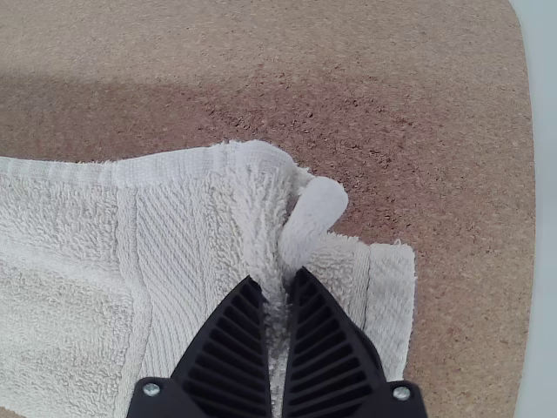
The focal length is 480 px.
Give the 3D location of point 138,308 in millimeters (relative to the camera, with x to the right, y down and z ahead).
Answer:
(-52, 32, 163)

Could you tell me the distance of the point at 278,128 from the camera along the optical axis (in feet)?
0.583

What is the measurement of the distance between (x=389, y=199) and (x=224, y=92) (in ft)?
0.251

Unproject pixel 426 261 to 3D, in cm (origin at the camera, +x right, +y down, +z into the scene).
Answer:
(4.9, 1.5, 16.1)

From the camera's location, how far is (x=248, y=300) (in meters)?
0.138

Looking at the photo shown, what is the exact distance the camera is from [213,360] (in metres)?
0.108

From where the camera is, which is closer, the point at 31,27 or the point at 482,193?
the point at 482,193

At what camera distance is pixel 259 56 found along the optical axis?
0.187 metres

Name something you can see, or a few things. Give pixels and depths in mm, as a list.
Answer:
- towel (170, 236): 164 mm

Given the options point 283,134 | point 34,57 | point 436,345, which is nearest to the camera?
point 436,345

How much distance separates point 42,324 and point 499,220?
18.1 cm

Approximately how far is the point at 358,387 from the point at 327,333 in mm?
24

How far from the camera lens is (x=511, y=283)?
0.512 feet

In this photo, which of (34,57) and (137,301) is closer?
(137,301)

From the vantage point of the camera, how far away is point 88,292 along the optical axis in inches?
6.55

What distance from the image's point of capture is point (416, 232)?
0.164 meters

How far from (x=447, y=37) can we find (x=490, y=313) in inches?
4.58

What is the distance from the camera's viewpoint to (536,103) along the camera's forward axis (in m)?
0.176
